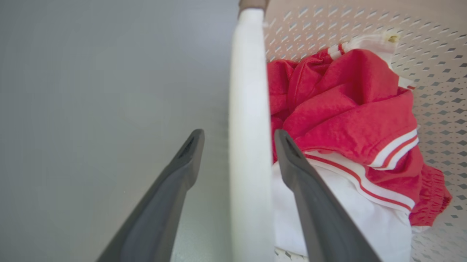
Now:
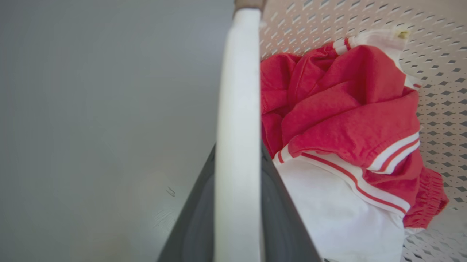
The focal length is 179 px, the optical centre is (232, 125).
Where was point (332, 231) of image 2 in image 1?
out of view
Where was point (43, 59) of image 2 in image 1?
out of view
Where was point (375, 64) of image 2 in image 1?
moved
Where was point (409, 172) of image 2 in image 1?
moved
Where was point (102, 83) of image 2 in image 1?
out of view
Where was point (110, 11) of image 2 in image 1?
out of view
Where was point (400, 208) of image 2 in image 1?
moved
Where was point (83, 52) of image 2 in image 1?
out of view
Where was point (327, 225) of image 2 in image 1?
out of view
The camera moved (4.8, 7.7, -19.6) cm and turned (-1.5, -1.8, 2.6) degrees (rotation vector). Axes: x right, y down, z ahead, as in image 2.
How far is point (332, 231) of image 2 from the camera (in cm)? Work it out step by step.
Match in image 1: out of view, so can't triangulate
Depth ≈ 14.4 cm
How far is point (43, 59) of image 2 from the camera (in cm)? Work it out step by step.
Match in image 1: out of view, so can't triangulate
Depth ≈ 34.2 cm
